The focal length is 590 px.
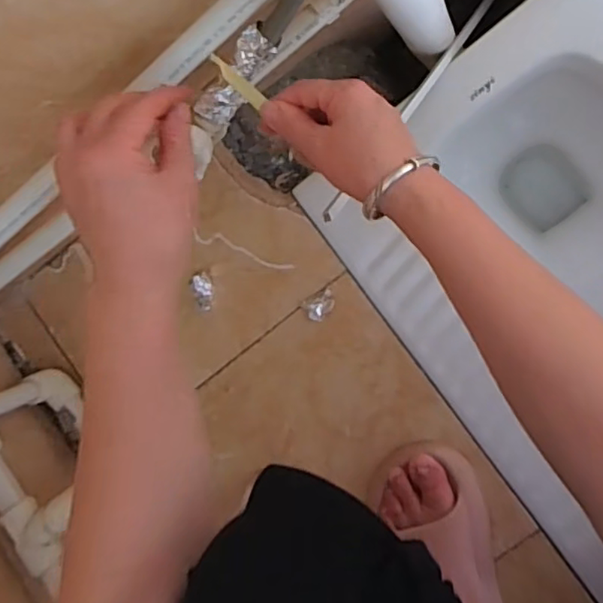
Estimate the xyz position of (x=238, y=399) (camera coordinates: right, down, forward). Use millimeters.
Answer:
(-55, 91, 654)

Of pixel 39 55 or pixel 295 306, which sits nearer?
pixel 39 55

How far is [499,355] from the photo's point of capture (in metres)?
0.316

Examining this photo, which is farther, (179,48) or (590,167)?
(590,167)

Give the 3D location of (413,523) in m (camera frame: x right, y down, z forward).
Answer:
(0.109, 0.192, 0.575)

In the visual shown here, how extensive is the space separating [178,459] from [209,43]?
9.52 inches

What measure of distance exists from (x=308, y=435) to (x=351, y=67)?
0.375 metres

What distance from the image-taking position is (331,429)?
0.628 metres

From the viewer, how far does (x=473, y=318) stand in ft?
1.058

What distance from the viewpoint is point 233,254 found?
0.621 meters

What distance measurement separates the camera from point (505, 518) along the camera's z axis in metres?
0.592

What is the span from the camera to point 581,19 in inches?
18.47

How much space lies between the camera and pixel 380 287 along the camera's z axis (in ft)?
1.906

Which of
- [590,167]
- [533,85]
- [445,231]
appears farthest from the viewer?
[590,167]

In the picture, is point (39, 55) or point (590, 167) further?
point (590, 167)

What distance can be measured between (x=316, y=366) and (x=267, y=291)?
0.089 m

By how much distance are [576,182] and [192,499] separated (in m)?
0.546

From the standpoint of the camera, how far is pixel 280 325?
0.623 m

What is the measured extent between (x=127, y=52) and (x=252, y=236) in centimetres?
24.5

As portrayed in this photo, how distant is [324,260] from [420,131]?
16.0 centimetres

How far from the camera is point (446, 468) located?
1.870 feet

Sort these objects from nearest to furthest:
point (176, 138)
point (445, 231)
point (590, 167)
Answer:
1. point (445, 231)
2. point (176, 138)
3. point (590, 167)

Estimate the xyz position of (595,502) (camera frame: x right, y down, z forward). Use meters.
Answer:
(0.145, 0.096, 0.291)
